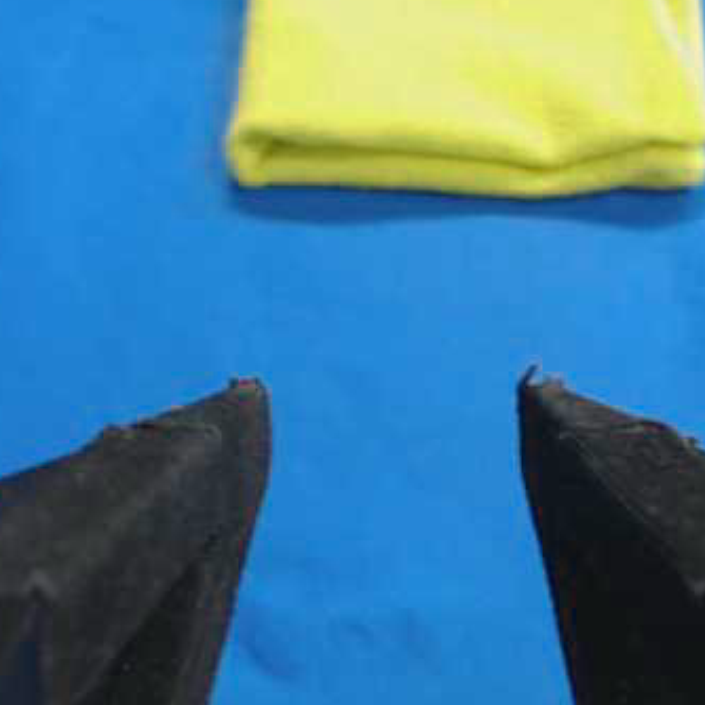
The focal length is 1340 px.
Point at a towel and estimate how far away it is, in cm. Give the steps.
Location: (475, 32)
Edges: (248, 30), (701, 30)
Apparent size = 701 − 248 = 453 px
True size ≈ 14.6 cm
Distance from the camera = focal length × true size / apparent size = 1340 × 14.6 / 453 = 43.2 cm
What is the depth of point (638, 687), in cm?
12.6
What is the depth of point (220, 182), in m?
0.42
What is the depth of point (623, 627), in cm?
13.6
